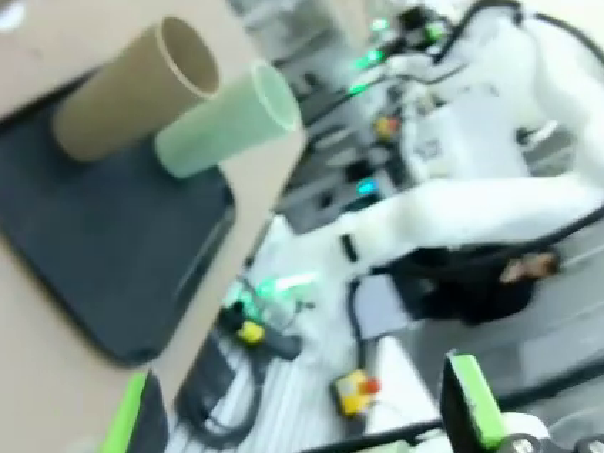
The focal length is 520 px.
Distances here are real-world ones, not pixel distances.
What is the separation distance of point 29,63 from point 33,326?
270 mm

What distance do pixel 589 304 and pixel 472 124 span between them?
182.6 centimetres

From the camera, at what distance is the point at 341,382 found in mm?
1077

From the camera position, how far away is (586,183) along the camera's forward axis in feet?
2.62

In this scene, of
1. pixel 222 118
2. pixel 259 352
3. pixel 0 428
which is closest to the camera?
pixel 0 428

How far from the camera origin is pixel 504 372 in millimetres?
3245

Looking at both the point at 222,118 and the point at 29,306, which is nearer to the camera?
the point at 29,306

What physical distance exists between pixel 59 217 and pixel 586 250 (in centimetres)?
405.6

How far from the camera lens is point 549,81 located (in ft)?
2.92

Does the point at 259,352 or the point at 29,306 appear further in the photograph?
the point at 259,352

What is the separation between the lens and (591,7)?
3.48m

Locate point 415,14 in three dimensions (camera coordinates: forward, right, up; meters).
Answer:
(0.872, 0.209, 0.377)

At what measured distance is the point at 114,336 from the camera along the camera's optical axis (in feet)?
1.47

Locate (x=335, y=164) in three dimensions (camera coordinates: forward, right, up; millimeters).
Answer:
(2702, 177, 322)

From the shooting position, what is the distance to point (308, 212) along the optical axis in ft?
9.90

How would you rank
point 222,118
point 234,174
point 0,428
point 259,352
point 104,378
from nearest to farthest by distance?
point 0,428
point 104,378
point 222,118
point 234,174
point 259,352

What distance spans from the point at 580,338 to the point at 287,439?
290.7 cm

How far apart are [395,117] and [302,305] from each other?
1893mm

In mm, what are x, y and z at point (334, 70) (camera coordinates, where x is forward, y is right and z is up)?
(2301, 152, 708)

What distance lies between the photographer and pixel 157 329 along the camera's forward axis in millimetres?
500

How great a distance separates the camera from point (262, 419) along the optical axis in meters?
0.84

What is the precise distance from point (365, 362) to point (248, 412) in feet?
1.45

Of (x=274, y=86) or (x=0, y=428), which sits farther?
(x=274, y=86)
